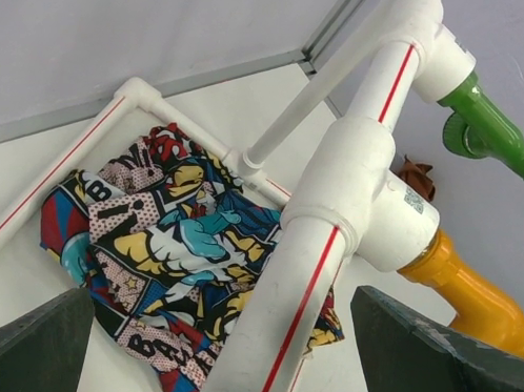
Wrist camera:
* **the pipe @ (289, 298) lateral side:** right
